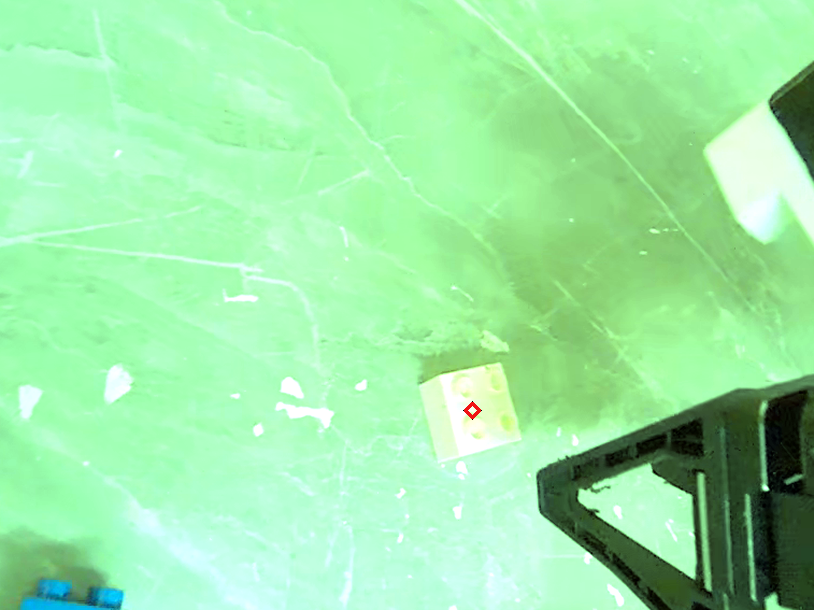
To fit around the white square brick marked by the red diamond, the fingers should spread 1.4 in.
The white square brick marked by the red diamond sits 11.4 in from the camera.
